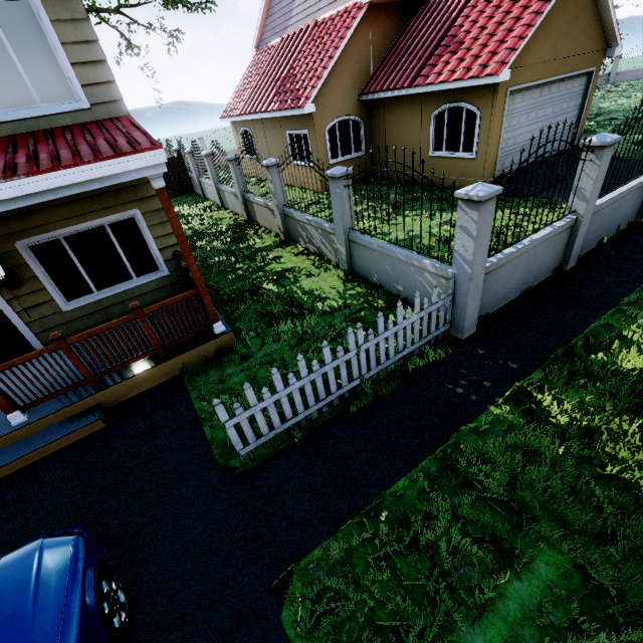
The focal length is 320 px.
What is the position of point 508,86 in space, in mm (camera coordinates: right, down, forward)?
(5678, -7109, 9742)

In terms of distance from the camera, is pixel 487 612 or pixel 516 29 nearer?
pixel 487 612

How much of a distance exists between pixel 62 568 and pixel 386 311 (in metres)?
5.64

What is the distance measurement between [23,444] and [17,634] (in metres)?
3.26

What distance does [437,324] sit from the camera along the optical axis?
19.5 feet

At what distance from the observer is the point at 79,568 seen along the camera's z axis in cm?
282

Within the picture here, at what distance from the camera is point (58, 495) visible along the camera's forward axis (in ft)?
13.9

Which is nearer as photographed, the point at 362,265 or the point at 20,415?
the point at 20,415

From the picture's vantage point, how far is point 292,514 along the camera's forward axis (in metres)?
3.67

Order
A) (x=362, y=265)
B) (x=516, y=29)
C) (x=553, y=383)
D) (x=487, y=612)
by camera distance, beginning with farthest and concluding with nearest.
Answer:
(x=516, y=29) → (x=362, y=265) → (x=553, y=383) → (x=487, y=612)

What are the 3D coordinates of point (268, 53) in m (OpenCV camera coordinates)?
(-2.85, -14.47, 17.38)

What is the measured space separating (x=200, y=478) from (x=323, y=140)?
13.6 meters

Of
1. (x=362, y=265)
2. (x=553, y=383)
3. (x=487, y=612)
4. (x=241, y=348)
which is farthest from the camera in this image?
(x=362, y=265)

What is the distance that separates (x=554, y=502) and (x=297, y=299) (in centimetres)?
548

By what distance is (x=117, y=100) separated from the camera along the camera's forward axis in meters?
5.31

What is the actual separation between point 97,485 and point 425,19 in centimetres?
1748

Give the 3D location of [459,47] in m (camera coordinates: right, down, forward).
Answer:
(4.51, -8.93, 10.49)

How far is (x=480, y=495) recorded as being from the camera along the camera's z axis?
3.56 m

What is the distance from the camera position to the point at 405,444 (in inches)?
164

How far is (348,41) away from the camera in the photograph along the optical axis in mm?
12414

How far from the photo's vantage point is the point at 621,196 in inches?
275

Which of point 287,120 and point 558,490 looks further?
point 287,120

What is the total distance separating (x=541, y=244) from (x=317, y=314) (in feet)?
14.5
